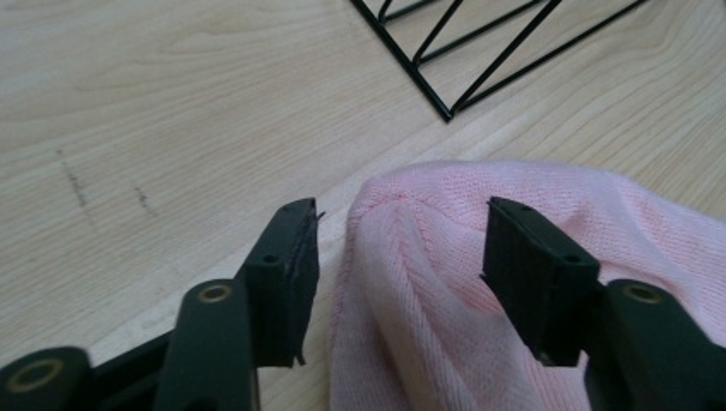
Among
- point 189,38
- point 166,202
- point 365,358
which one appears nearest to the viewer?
point 365,358

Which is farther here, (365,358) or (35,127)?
(35,127)

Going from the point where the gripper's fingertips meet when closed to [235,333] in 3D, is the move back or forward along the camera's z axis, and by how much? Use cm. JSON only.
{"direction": "back", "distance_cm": 5.5}

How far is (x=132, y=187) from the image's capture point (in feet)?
0.519

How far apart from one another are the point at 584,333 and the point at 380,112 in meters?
0.136

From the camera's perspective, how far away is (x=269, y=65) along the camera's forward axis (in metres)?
0.183

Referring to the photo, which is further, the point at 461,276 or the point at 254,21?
the point at 254,21

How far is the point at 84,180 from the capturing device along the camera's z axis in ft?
0.513

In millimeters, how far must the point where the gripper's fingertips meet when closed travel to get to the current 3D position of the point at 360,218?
41

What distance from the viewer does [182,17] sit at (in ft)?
0.609

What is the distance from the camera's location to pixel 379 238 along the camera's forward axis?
0.139m

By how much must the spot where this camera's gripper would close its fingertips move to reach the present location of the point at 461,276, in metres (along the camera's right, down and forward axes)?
(0.027, 0.019, 0.025)

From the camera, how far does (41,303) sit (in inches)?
5.55

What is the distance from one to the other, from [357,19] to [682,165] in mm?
189

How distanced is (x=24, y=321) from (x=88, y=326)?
22 millimetres

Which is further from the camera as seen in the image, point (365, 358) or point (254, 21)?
point (254, 21)

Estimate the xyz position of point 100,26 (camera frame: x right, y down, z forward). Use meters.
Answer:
(-0.128, -0.087, 0.179)

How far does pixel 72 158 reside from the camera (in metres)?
0.159

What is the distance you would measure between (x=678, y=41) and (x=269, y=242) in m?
0.273

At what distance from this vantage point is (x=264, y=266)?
0.071m

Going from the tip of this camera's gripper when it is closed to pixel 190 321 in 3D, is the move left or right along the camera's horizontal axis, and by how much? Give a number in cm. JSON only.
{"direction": "left", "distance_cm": 3.8}

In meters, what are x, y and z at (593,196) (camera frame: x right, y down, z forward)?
(0.104, -0.004, 0.167)

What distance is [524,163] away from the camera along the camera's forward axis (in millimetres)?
171

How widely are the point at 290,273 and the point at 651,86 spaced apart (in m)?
0.237

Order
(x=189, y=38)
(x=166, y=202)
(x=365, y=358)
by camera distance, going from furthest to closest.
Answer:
(x=189, y=38) > (x=166, y=202) > (x=365, y=358)

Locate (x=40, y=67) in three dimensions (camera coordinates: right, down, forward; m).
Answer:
(-0.148, -0.063, 0.169)

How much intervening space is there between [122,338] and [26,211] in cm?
6.7
